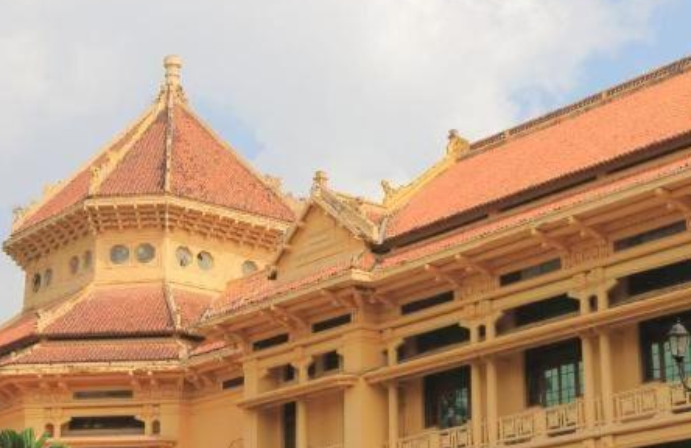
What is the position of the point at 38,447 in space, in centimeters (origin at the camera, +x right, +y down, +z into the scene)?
(-695, 507, 3214)

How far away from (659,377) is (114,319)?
2056 centimetres

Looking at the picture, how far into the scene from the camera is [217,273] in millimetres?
47954

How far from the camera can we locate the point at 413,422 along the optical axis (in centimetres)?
3585

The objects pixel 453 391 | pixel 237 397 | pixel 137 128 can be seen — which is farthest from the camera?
pixel 137 128

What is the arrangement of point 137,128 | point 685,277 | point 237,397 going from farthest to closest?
point 137,128
point 237,397
point 685,277

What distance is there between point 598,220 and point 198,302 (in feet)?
64.0

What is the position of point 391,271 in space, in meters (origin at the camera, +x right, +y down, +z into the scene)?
(1.14, 1.18, 34.64)

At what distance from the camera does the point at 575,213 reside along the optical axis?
30124 millimetres

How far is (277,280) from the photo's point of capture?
130 feet

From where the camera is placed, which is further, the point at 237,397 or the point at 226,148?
the point at 226,148

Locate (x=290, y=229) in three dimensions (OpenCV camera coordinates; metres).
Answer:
(-1.50, 0.15, 38.49)

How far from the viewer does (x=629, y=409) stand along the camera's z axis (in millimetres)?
29282

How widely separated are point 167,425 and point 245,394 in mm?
4682

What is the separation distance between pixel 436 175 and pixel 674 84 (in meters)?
8.13

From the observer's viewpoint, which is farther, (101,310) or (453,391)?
(101,310)

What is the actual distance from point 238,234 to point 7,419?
9844 millimetres

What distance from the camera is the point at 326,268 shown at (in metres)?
37.4

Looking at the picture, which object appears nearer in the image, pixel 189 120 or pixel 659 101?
pixel 659 101

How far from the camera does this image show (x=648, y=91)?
3610 cm

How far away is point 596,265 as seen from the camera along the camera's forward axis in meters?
30.7

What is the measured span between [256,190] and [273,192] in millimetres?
919

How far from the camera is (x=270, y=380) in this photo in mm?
39495
